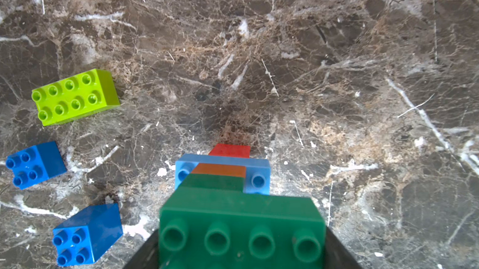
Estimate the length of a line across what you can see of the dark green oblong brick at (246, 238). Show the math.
Physical size ≈ 6.1 cm
Opposite edges: (159, 230), (324, 246)
Size in pixels = √((324 − 159)² + (246 − 230)²) = 166 px
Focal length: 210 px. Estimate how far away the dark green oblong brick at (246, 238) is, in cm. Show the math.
Depth = focal length × physical size / size in pixels = 210 × 6.1 / 166 = 7.7 cm
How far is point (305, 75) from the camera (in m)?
0.19
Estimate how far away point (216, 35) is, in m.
0.19
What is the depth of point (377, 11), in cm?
18.0
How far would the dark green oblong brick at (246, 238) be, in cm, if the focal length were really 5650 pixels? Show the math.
Depth = focal length × physical size / size in pixels = 5650 × 6.1 / 166 = 207.6 cm
